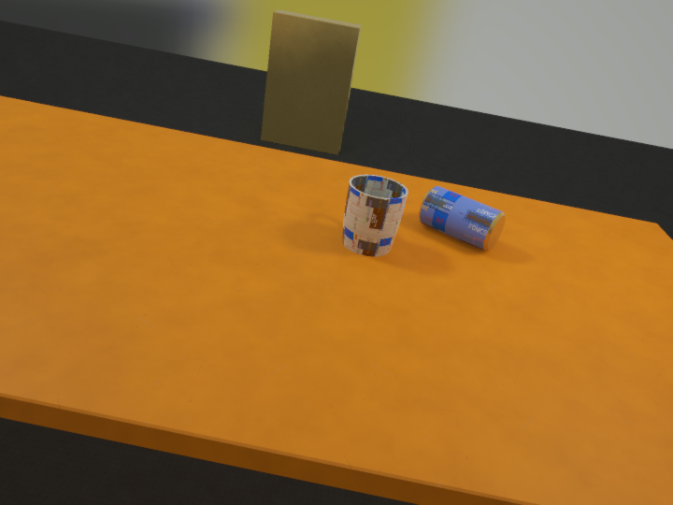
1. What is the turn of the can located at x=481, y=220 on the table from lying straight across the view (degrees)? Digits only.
37
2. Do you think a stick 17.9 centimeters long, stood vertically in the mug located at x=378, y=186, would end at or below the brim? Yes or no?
no
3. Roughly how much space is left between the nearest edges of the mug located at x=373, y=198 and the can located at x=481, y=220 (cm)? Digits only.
7.7
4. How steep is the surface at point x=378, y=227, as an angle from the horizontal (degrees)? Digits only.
87
